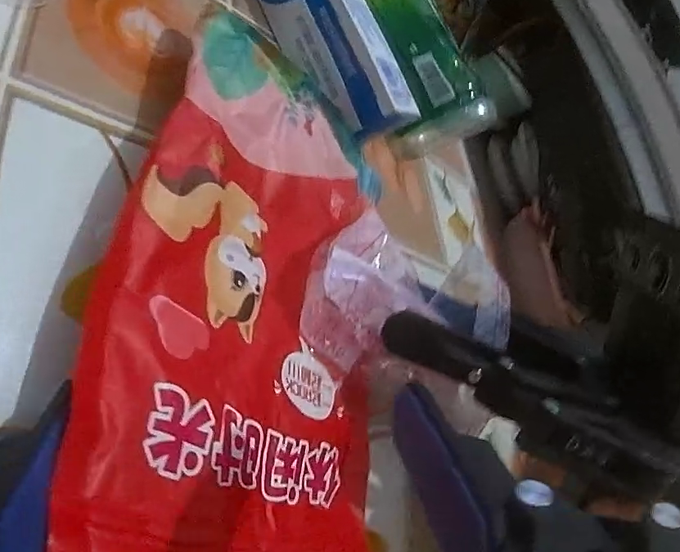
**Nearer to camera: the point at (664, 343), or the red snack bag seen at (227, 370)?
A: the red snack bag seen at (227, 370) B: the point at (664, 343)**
A

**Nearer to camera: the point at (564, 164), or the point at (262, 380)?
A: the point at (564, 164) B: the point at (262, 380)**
B

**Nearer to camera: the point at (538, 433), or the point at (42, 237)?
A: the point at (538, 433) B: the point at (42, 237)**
B

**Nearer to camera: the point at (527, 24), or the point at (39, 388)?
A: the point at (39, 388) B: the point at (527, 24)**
A

